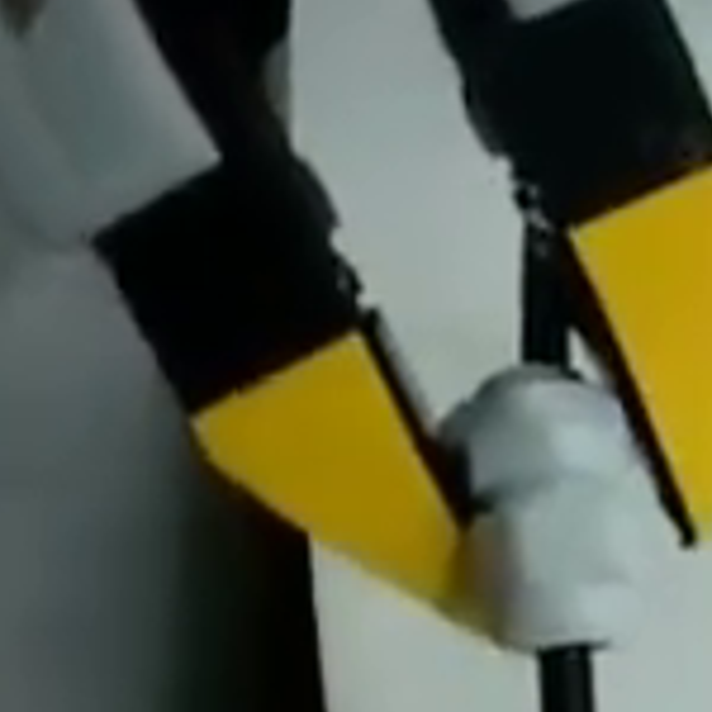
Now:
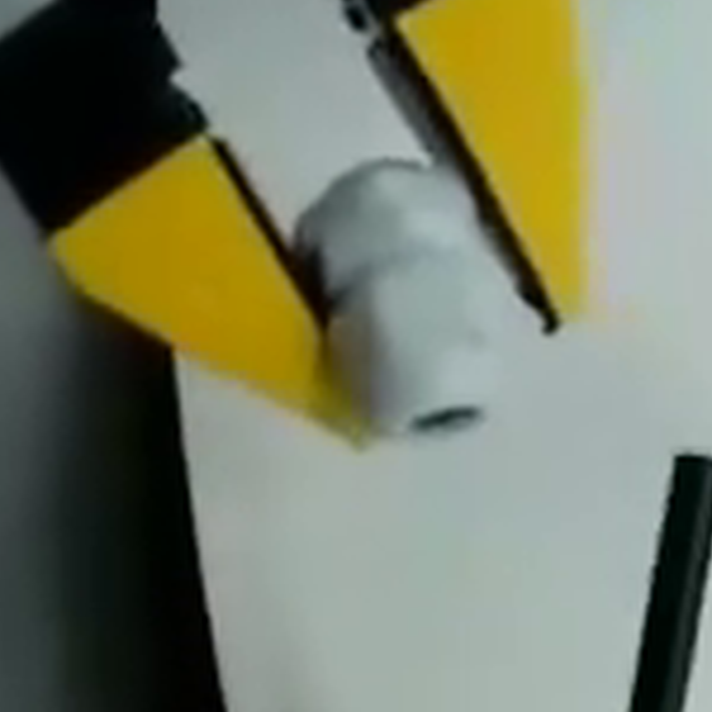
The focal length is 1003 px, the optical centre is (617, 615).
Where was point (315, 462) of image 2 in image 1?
hidden
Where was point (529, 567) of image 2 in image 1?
[643, 653]
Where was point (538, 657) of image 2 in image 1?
out of view
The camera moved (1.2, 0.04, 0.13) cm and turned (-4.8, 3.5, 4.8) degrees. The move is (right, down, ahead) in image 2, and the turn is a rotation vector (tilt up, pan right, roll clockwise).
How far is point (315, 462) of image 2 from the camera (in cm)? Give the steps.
Same point in image 1: hidden, so can't triangulate
Depth by eye ≈ 23.2 cm
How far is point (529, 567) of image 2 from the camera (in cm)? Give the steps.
Same point in image 1: (643, 653)
Lens distortion: small
Without the rotation = (643, 653) rotated by (4.8, -3.5, -4.8) degrees = (581, 569)
Disparity in x = 581 − 529 = 52 px
Pixels from centre = 581 − 617 = -36 px
Depth = (focal length × move right − pixels from centre × move ahead) ÷ disparity = (1003 × 1.2 − (-36) × 0.13) ÷ 52 = (1203.6 − (-4.68)) ÷ 52 = 1208.28 ÷ 52 = 23.2 cm
